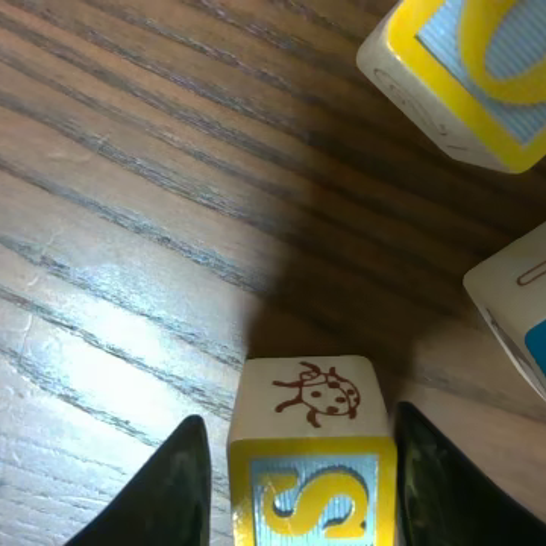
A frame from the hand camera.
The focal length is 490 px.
move needed by the fingertips to reach the light-wood cube located at x=310, y=442, gripper frame
(in cm) Round it. Reply in plain English.
Move 0 cm to the right, 1 cm up and 1 cm back.

